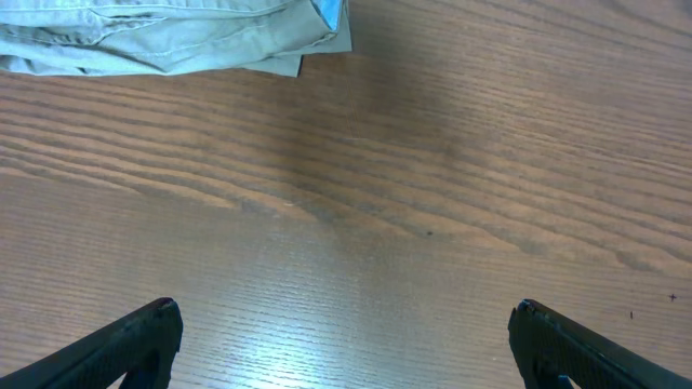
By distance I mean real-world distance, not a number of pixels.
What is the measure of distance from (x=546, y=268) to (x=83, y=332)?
1.151 ft

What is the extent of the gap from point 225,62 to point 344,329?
220mm

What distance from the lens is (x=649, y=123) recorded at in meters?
0.298

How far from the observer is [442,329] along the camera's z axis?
0.265 m

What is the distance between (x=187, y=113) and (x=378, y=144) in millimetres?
153

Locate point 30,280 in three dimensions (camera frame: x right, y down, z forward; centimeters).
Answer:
(-23.0, 6.1, 25.2)

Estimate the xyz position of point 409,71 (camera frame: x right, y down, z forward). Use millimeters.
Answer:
(50, -103, 291)

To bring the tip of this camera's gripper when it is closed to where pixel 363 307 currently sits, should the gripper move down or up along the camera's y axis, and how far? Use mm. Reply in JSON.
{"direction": "down", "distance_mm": 50}

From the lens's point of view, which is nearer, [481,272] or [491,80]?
[481,272]

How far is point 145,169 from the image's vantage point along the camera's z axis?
26.7cm

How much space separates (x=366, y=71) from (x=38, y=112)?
25.7cm

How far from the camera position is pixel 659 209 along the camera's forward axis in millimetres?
288

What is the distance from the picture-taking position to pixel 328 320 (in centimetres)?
26.1

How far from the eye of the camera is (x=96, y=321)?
0.824 ft

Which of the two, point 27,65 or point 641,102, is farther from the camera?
point 641,102

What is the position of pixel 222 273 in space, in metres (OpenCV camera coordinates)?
(-0.094, 0.058, 0.261)

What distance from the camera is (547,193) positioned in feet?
0.932

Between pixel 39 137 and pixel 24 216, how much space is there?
61mm

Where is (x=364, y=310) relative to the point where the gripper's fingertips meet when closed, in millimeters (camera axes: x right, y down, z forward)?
(13, 53, 168)

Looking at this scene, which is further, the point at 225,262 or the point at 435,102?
the point at 435,102

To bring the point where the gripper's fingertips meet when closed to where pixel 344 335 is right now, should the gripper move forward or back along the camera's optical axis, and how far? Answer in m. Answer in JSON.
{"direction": "forward", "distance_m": 0.165}

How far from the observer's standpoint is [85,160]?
26.5cm

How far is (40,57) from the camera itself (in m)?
0.244

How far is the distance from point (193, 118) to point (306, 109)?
89mm

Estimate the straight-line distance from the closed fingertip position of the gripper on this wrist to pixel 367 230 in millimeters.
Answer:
177
